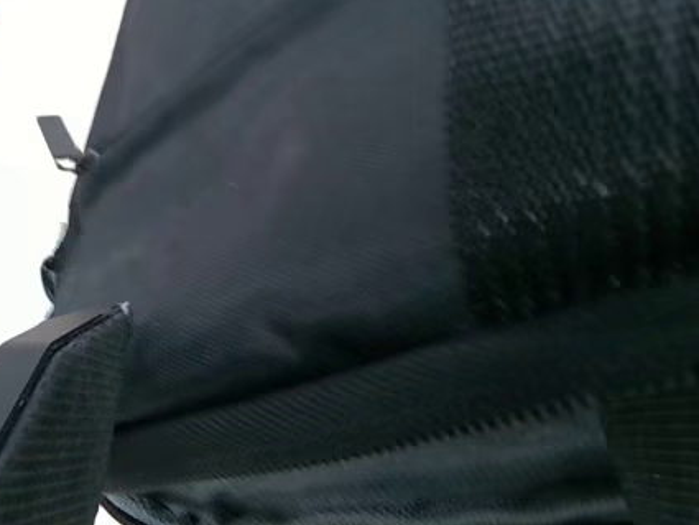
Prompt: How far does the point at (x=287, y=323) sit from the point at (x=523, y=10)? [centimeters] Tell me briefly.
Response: Best guess: 5 centimetres.

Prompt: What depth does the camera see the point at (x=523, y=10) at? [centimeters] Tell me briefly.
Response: Roughly 7 centimetres from the viewpoint.

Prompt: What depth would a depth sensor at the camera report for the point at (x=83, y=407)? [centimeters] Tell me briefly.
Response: Roughly 8 centimetres from the viewpoint.

